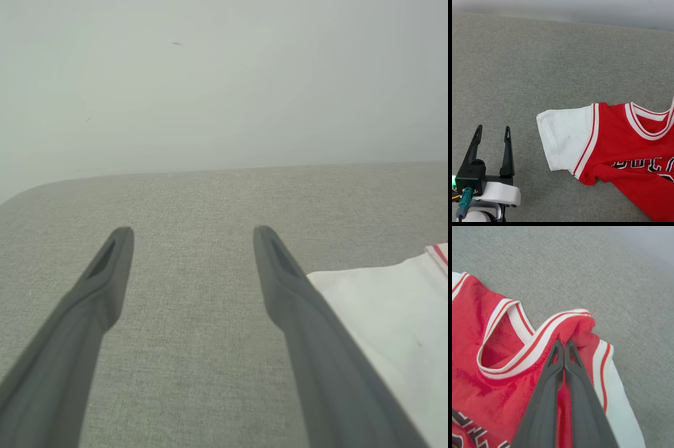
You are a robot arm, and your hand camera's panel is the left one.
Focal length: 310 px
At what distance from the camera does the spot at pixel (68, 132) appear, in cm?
62.8 centimeters, roughly.

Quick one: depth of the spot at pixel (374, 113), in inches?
About 22.4 inches from the camera.

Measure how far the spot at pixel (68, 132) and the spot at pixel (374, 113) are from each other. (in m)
Straight line: 0.619 meters.

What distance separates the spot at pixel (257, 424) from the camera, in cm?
I'd say 16.8 centimeters.

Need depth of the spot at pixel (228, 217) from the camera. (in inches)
Depth: 12.9 inches.

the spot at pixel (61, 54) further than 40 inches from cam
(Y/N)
N.

